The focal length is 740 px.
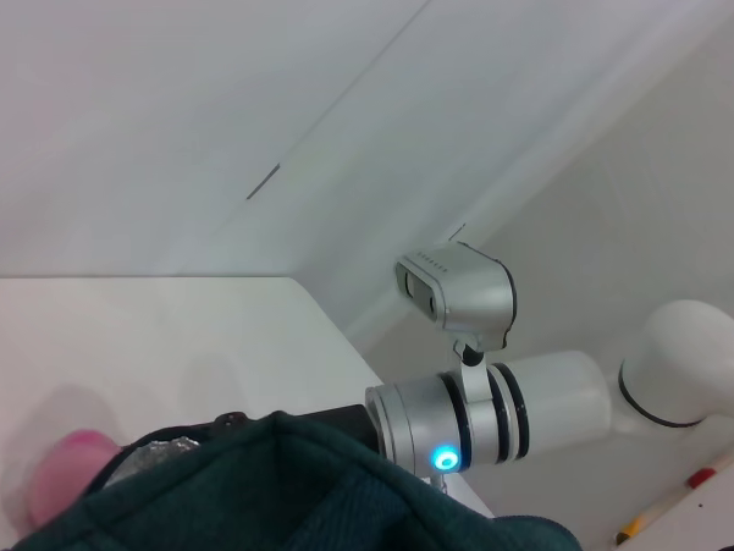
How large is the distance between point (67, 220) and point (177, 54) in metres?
0.15

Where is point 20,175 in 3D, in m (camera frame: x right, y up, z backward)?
(-0.201, 0.058, -0.434)

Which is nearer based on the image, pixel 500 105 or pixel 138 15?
pixel 138 15

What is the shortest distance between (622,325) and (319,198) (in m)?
0.92

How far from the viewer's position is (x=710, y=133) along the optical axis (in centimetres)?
139.7

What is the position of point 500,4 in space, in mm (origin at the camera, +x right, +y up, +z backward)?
(118, 241, -669)

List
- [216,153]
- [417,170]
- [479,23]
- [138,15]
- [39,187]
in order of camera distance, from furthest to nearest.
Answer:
[417,170]
[479,23]
[216,153]
[39,187]
[138,15]

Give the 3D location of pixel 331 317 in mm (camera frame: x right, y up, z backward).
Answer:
(-58, -68, -1212)

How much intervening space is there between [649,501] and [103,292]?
1.33 metres

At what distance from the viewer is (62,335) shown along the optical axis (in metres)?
0.52

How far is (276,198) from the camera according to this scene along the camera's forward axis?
0.70 meters

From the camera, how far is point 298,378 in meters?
0.75

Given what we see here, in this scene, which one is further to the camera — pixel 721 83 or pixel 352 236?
pixel 721 83

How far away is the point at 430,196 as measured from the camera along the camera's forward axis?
1021 millimetres

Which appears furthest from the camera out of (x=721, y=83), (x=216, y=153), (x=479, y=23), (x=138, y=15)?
(x=721, y=83)

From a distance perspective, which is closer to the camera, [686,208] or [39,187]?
[39,187]

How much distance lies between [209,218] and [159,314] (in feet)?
0.30

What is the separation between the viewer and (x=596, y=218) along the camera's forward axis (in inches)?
57.38

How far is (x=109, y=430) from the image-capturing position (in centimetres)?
48.5

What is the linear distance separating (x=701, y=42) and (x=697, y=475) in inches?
34.04

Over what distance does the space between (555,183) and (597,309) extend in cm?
26.3

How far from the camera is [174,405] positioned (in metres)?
0.56

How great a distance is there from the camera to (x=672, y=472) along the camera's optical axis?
1.54 meters
